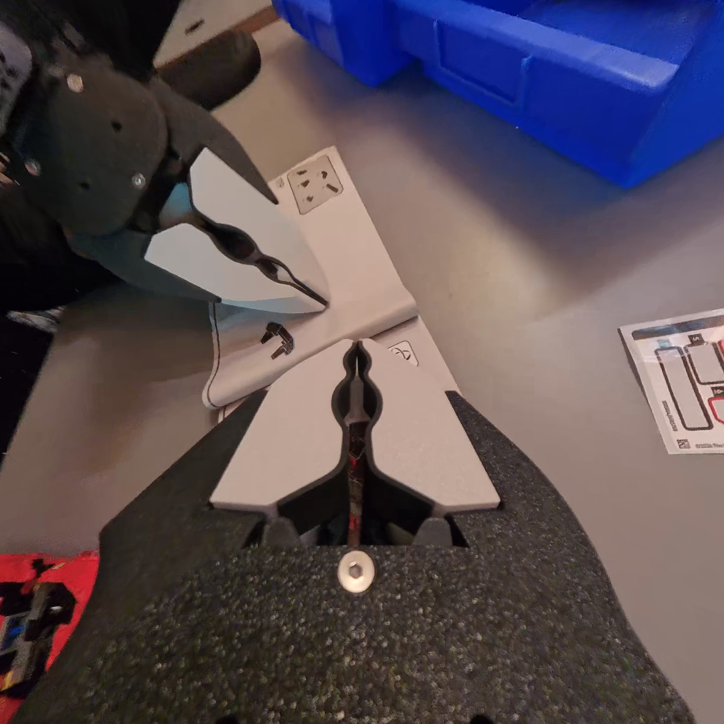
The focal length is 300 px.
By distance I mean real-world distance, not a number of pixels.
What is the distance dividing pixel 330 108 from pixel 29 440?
36.6cm

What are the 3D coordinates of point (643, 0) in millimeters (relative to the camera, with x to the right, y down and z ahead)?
(181, -233, 196)

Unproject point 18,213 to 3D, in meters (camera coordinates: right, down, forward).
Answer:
(-0.243, -0.105, 0.215)

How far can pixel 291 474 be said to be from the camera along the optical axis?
0.07 metres

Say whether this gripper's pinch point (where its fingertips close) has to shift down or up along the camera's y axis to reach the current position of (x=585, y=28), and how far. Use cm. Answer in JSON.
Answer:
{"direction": "up", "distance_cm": 21.3}

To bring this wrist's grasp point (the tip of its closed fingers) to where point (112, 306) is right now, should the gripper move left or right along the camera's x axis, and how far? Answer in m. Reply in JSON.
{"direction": "left", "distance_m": 0.213}

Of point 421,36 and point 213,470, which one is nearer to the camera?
point 213,470

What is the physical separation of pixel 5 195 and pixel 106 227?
15.6 centimetres

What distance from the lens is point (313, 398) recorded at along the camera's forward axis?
3.63 inches

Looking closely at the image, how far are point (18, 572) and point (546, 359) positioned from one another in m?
0.27

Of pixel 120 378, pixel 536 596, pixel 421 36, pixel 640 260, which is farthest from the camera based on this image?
pixel 120 378

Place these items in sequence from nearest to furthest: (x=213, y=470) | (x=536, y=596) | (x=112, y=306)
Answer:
(x=536, y=596) < (x=213, y=470) < (x=112, y=306)

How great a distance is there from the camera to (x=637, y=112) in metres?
0.11

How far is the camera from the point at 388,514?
0.243ft

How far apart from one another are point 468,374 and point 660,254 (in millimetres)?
101

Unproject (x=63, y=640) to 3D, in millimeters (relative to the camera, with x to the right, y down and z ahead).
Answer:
(-128, 120, 131)

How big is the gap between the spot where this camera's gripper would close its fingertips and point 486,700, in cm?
11.9

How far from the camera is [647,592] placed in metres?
0.10

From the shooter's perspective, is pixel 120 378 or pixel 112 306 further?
pixel 112 306

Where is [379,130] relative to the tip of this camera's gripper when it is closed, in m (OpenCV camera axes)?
(0.016, -0.174, 0.095)

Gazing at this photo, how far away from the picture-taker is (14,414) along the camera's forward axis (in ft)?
0.80

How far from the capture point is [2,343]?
0.25 metres

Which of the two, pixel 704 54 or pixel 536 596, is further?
pixel 704 54

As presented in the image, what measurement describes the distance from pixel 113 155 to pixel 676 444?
26.2 cm

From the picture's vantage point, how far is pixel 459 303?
161mm

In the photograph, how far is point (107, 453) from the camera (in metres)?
0.20

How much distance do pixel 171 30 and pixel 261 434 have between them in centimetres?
73.7
